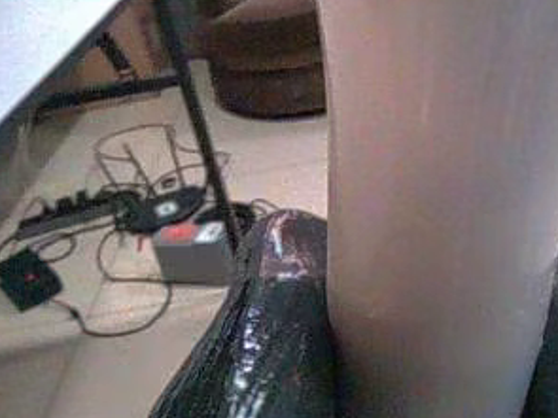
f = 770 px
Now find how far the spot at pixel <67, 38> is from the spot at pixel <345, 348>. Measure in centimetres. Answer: 71.8 centimeters
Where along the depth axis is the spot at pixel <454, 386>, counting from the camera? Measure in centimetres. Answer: 6.6 centimeters
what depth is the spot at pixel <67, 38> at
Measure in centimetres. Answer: 73.6 centimeters
